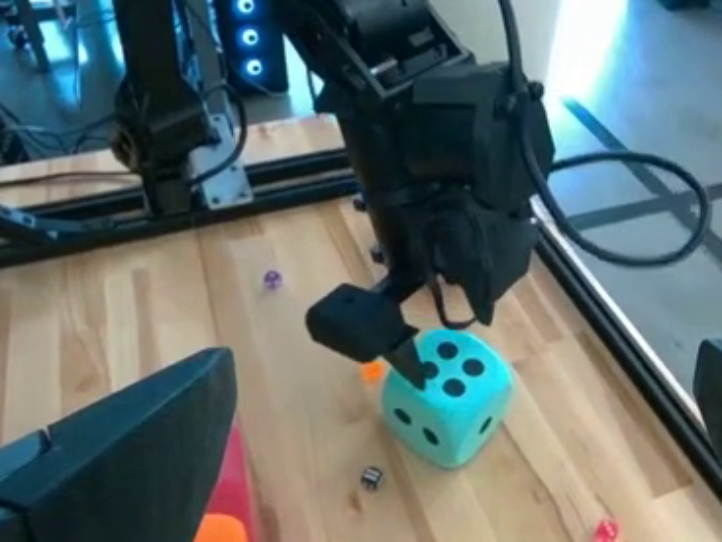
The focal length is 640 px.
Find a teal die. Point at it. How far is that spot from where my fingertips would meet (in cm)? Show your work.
Where the fingertips would meet: pixel (481, 380), depth ≈ 10.9 cm
Teal die: pixel (444, 419), depth ≈ 47.3 cm
Forward = object depth − fingertip depth = 47.3 − 10.9 = 36.4 cm
Right of the fingertips ≈ 0.8 cm
Down from the fingertips ≈ 9.0 cm
Distance = √(forward² + right² + down²) = √(36.4² + 0.8² + 9.0²) = 37.5 cm
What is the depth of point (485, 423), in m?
0.50
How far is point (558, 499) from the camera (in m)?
0.51
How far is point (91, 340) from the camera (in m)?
0.60
